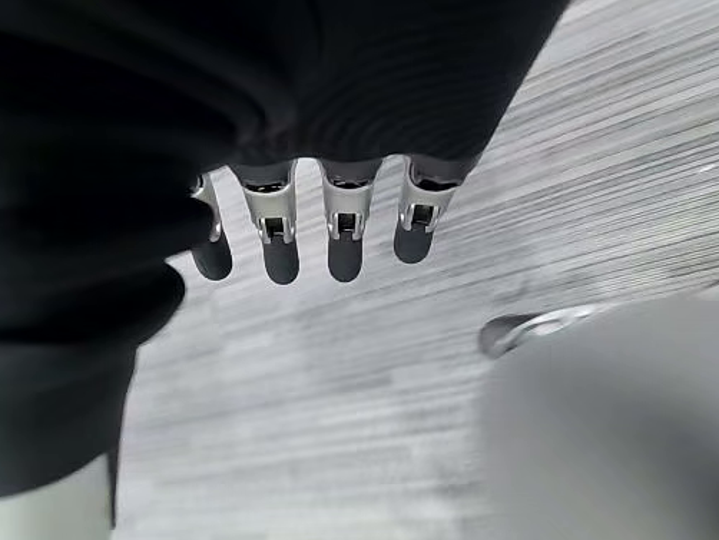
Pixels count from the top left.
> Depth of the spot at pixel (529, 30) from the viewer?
Approx. 0.072 metres
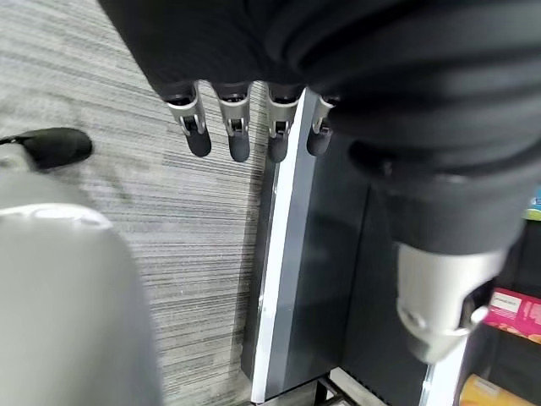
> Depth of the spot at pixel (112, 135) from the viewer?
Approx. 0.558 metres
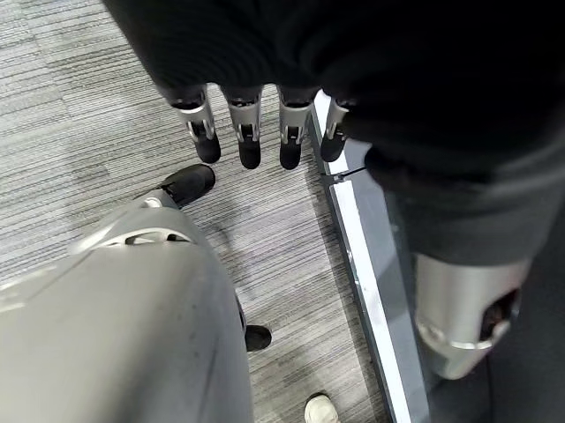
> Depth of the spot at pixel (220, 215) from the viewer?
Approx. 0.649 metres
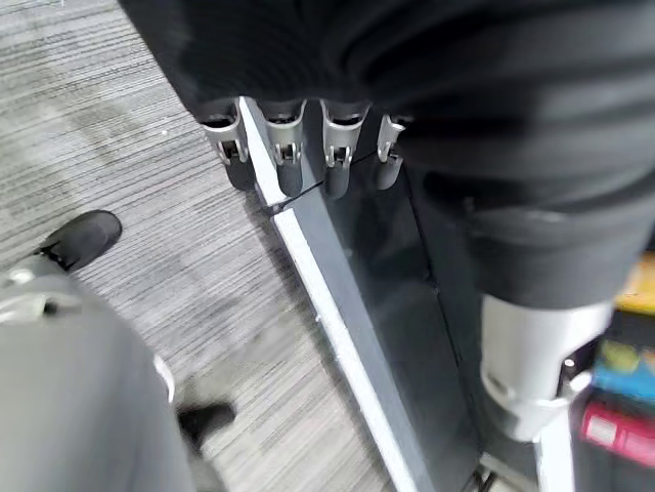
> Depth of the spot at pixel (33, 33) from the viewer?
Approx. 0.477 metres
